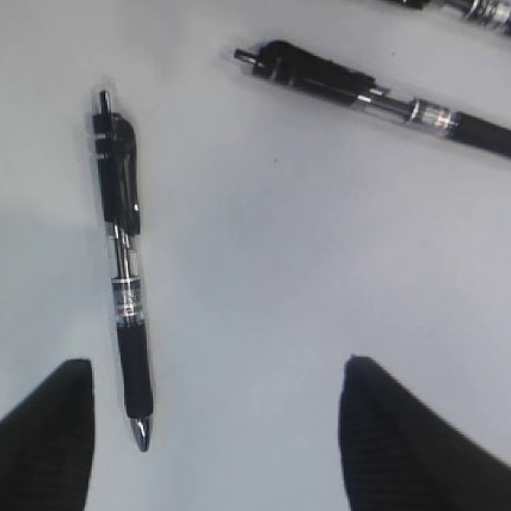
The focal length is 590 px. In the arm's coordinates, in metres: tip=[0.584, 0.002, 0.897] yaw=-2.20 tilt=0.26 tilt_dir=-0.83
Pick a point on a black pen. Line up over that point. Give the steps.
Black pen: at (281, 62)
Going straight down, the gripper lands at: (197, 286)
Offset right in the picture ≈ 0.031 m
Offset up in the picture ≈ 0.090 m
Picture right, in the arm's axes = (cos(yaw), sin(yaw)) = (cos(-2.20), sin(-2.20)) = (-0.589, -0.808)
Picture up, in the arm's axes = (-sin(yaw), cos(yaw)) = (0.808, -0.589)
Move = offset right × picture right + offset up × picture up = 0.031 × (-0.589, -0.808) + 0.090 × (0.808, -0.589) = (0.054, -0.078) m
Target = tip + move = (0.584, 0.002) + (0.054, -0.078) = (0.638, -0.076) m
Length of the move = √(0.054² + (-0.078)²) = 0.095 m
Lined up before the move (within 0.02 m)? 0.095 ≥ 0.02, so no
